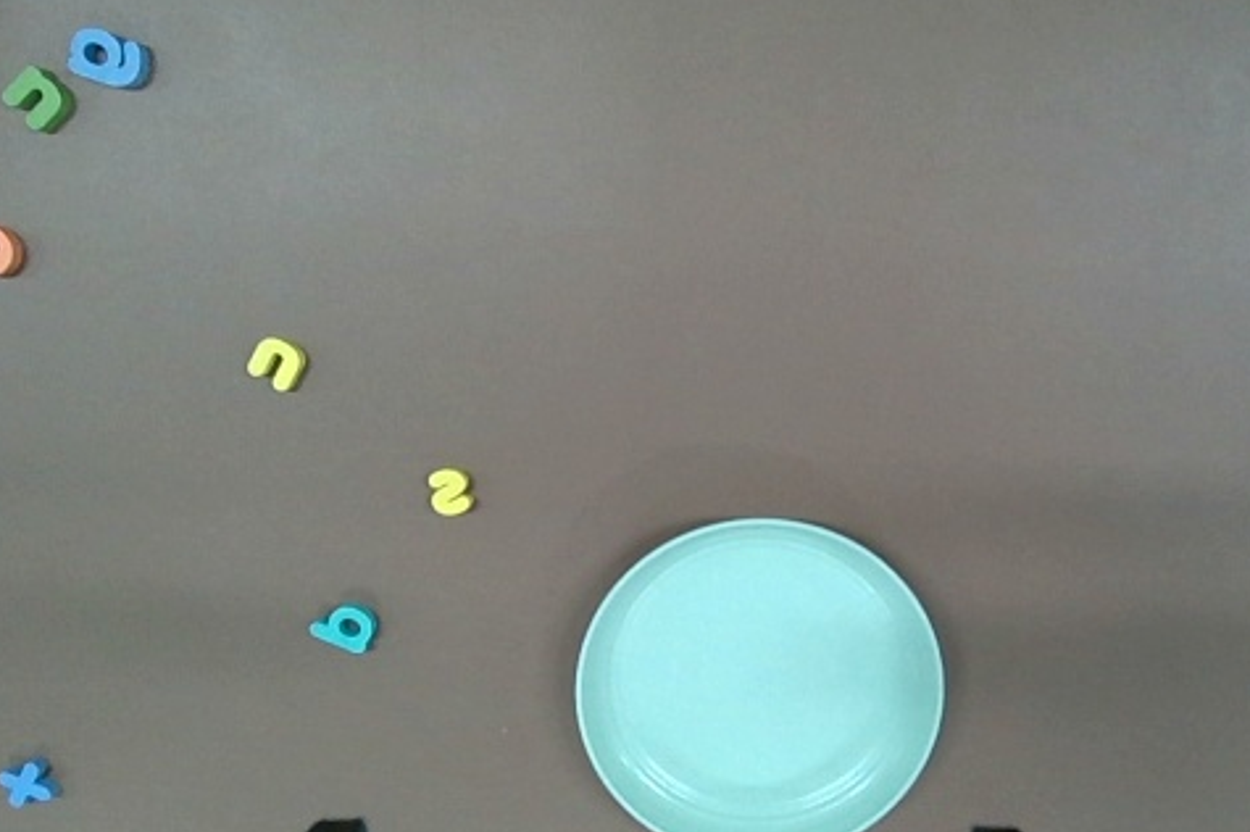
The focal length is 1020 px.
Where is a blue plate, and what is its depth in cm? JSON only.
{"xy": [759, 672], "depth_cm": 57.0}
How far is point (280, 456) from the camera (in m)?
0.542
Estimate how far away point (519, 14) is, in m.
0.497
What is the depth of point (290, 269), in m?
0.521
